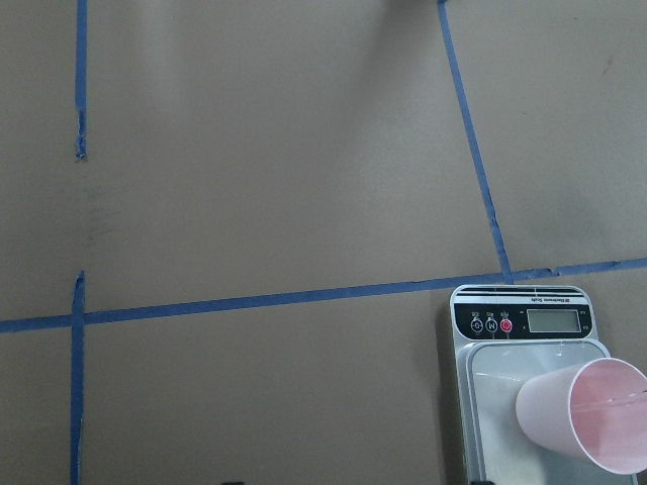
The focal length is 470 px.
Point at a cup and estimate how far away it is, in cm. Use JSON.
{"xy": [582, 411], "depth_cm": 39.6}
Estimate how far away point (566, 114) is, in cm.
54.8
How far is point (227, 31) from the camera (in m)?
0.498
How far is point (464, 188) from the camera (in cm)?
49.5
